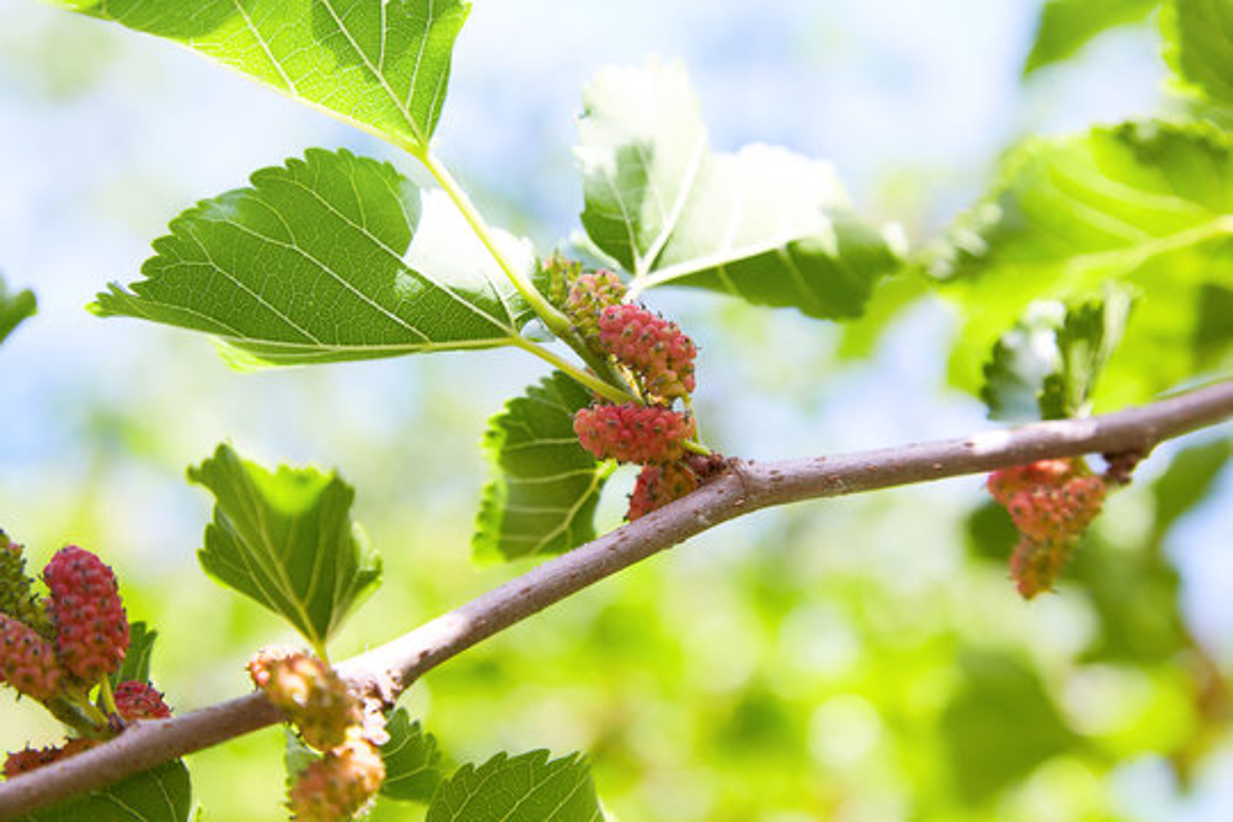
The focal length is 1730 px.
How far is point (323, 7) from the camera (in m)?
0.243
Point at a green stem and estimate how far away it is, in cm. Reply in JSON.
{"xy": [492, 245], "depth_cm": 25.3}
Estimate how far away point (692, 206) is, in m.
0.291
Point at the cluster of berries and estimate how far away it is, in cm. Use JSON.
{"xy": [645, 373], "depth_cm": 25.2}
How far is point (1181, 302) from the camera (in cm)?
34.0
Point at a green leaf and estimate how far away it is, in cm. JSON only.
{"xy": [327, 268], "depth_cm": 25.0}
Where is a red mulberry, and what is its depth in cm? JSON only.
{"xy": [85, 615], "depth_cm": 23.0}
